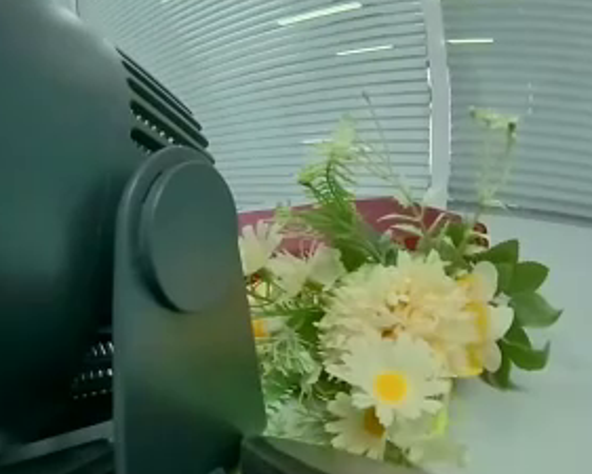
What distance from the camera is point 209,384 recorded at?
0.090 m

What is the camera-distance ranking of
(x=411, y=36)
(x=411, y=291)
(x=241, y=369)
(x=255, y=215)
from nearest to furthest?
(x=241, y=369) → (x=411, y=291) → (x=255, y=215) → (x=411, y=36)

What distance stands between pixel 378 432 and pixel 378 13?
725 millimetres

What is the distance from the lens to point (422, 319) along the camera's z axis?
11.8cm

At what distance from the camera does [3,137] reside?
47 mm

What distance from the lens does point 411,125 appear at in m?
0.641

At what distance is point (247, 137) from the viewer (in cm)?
79.3

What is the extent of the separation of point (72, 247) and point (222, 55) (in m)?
0.843

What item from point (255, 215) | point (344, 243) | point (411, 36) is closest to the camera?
point (344, 243)

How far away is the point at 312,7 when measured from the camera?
646 mm

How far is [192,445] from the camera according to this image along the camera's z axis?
0.266 feet

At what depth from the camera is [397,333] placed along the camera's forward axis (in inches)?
4.56

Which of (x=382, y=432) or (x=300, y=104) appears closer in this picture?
(x=382, y=432)

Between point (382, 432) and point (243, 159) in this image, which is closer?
point (382, 432)

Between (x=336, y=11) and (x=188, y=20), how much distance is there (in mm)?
401

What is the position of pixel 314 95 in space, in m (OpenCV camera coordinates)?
(0.051, -0.306, 0.701)

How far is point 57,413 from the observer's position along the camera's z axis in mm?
58

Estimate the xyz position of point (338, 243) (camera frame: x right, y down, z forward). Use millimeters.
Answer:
(19, 3, 146)

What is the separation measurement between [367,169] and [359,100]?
142mm

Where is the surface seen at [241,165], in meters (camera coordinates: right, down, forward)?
(-0.135, -0.187, 0.821)

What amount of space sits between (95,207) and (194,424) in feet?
0.231

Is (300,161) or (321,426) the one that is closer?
(321,426)

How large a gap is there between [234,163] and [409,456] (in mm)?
797
